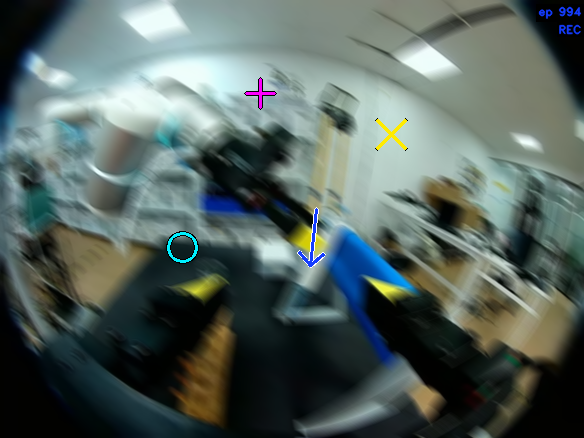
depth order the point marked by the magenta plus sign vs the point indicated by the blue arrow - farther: the point marked by the magenta plus sign
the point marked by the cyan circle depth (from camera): 0.66 m
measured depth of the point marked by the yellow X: 2.41 m
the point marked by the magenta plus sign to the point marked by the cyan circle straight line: 2.11 m
